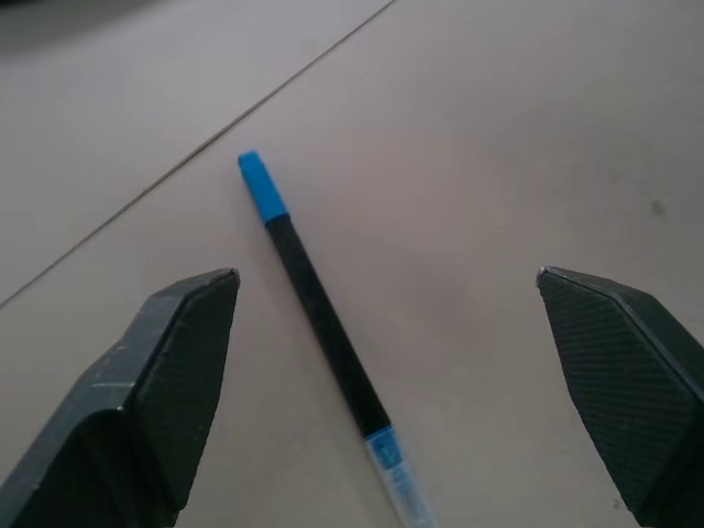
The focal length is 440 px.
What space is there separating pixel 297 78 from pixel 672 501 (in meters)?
0.193

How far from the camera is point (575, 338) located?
0.086 metres

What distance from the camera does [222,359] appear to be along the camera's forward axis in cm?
8.7

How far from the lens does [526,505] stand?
0.124 metres

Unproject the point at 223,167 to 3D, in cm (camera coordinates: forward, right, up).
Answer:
(17.3, -5.1, 3.9)

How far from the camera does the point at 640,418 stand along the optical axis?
0.217 feet

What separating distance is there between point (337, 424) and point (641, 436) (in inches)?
3.42

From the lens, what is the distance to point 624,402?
70 mm

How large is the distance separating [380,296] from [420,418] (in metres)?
0.042

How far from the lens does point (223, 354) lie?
0.289ft

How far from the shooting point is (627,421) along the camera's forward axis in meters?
0.069

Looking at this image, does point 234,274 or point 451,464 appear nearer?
point 234,274

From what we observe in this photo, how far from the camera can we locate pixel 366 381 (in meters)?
0.139

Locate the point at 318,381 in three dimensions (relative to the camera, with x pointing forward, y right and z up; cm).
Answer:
(13.9, -1.1, -3.7)

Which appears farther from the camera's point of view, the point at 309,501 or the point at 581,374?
the point at 309,501

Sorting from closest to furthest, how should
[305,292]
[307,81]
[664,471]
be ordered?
[664,471] < [305,292] < [307,81]

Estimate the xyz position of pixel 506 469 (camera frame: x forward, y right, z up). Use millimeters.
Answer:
(129, 46, -61)

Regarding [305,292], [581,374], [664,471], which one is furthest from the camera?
[305,292]

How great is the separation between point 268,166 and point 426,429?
0.374ft

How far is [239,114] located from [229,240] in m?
0.061

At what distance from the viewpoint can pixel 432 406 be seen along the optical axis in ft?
0.450

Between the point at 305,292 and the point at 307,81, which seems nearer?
the point at 305,292

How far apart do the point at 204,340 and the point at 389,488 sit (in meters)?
0.081
